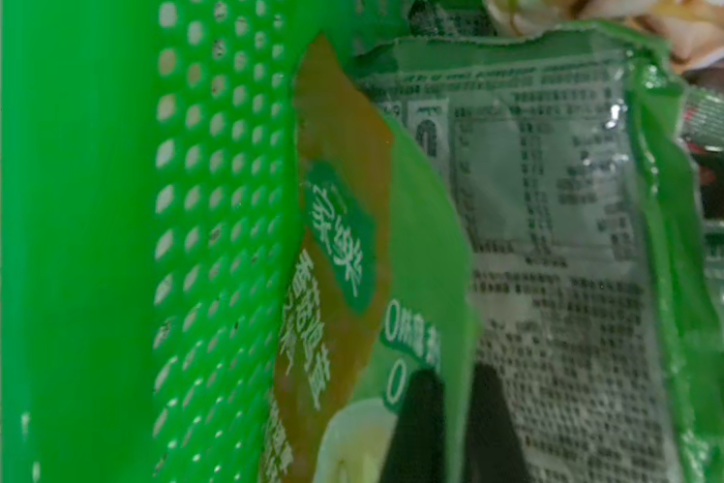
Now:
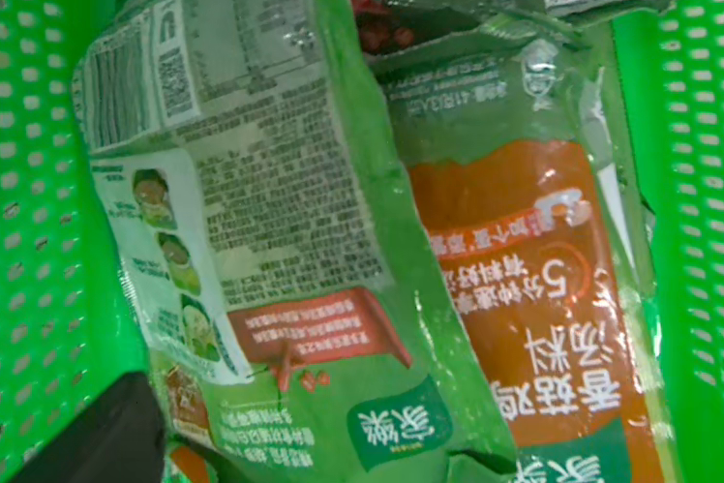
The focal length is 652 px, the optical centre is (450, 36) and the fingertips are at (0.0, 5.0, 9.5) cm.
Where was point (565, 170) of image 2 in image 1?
out of view
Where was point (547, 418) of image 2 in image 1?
out of view
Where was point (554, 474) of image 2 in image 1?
out of view
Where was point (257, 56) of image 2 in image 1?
[548, 227]
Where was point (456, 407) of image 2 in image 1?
out of view
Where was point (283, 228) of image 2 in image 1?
[550, 432]
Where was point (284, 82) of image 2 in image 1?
[578, 267]
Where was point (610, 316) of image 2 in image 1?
out of view
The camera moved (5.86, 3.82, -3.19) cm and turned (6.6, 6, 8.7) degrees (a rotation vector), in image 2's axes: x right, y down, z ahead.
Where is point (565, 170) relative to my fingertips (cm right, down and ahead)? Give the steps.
Same point in image 1: out of view, so can't triangulate
Estimated depth ≈ 15.8 cm
Right of the camera = (x - centre x) * depth / focal length = (565 - 450) * 15.8 / 652 = 2.8 cm
Down from the camera = (y - centre y) * depth / focal length = (170 - 36) * 15.8 / 652 = 3.2 cm
Offset = (right, down, depth) - fingertips = (2.8, 3.2, 15.8) - (0.0, 5.0, 9.5) = (2.8, -1.8, 6.3) cm
Between the fingers? no
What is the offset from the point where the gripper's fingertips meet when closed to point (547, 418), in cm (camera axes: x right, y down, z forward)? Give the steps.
Same point in image 1: out of view, so can't triangulate
Estimated depth ≈ 16.6 cm
Right of the camera ≈ 2.5 cm
Down from the camera ≈ 9.1 cm
Offset = (right, down, depth) - fingertips = (2.5, 9.1, 16.6) - (0.0, 5.0, 9.5) = (2.5, 4.1, 7.1) cm
Between the fingers? no
